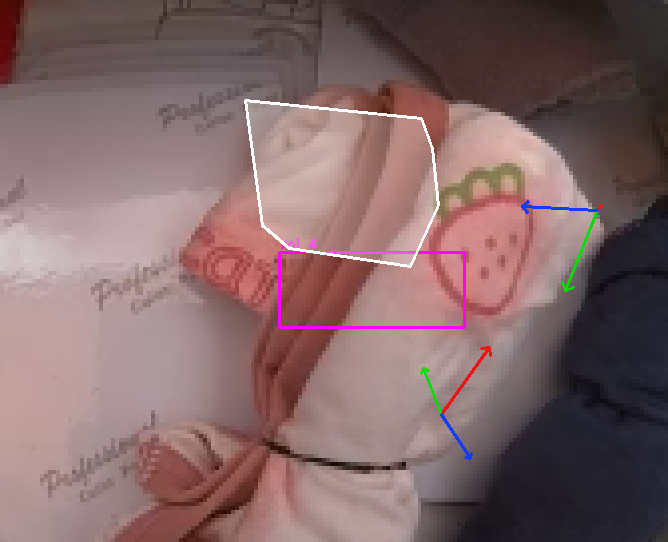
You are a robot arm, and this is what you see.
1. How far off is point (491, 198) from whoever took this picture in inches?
Around 3.7 inches.
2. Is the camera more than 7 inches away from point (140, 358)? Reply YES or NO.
NO
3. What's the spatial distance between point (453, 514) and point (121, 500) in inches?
3.9 inches
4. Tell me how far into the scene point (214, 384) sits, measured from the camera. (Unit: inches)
It's about 5.7 inches away.
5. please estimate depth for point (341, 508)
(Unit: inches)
The depth is 3.6 inches.
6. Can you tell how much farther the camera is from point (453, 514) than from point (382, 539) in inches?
Estimated 2.6 inches.
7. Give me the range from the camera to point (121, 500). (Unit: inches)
Maybe 5.3 inches.
